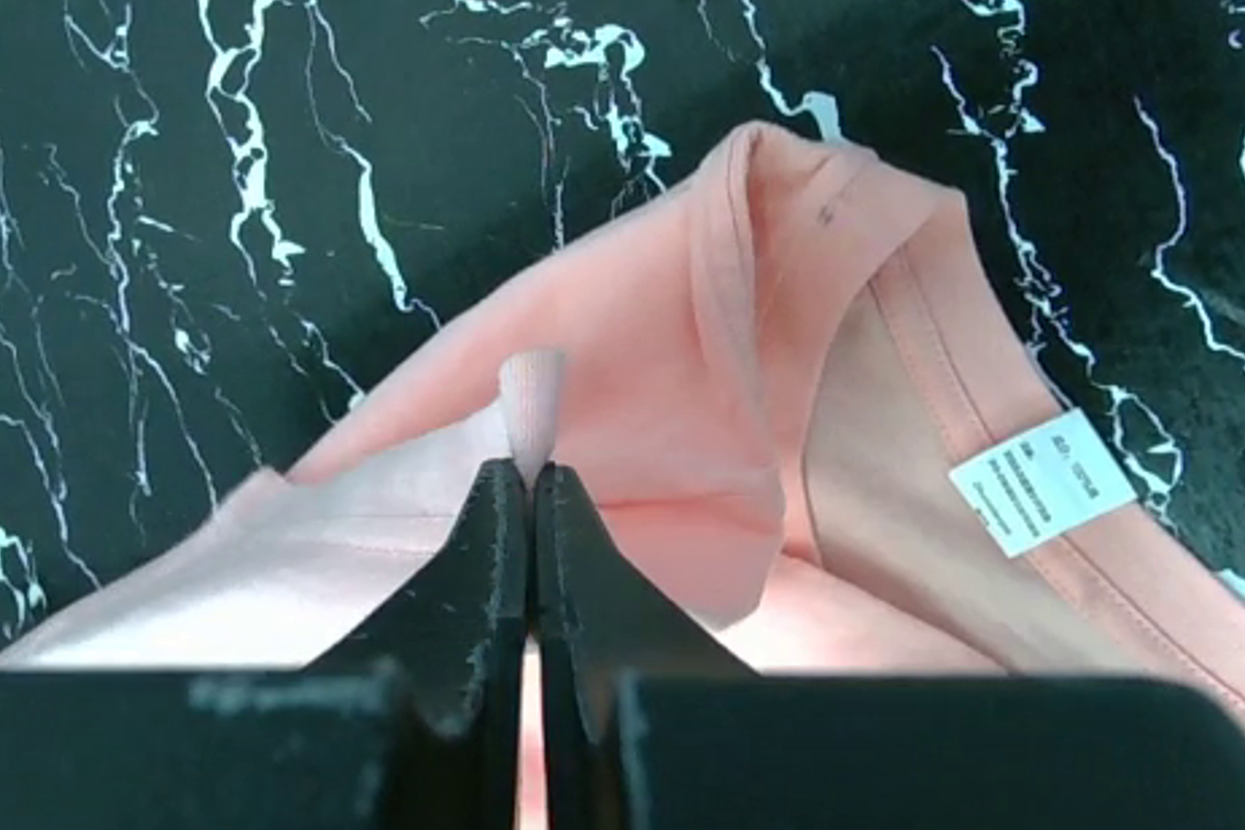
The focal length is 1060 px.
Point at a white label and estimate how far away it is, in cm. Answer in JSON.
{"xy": [1052, 478], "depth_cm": 25.0}
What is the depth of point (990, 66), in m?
0.26
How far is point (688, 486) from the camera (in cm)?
24.9
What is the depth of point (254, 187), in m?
0.37
